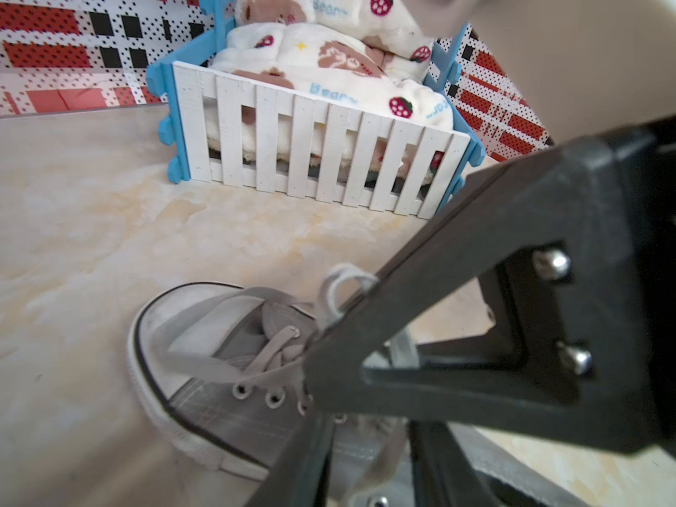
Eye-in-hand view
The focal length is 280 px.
(1) The surface at (399, 400) is how far from the camera (inches)?
Solution: 2.8 inches
(2) How far is the surface at (429, 106) from me, looking through this camera (inches)?
Solution: 12.5 inches
(3) Find the distance between the surface at (595, 489) and the camera. In inches, please.
Solution: 6.7 inches
(4) How far away from the viewer does the surface at (223, 226) sit (inches)?
Solution: 10.7 inches
